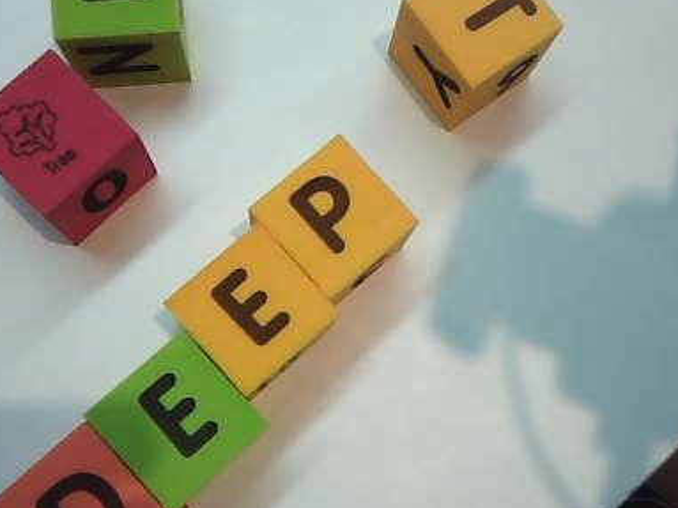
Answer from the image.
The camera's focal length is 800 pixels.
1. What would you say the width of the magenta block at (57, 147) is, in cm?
6.8 centimeters
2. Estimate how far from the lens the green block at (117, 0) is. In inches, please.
13.2 inches
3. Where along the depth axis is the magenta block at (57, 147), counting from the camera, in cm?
32.2 centimeters
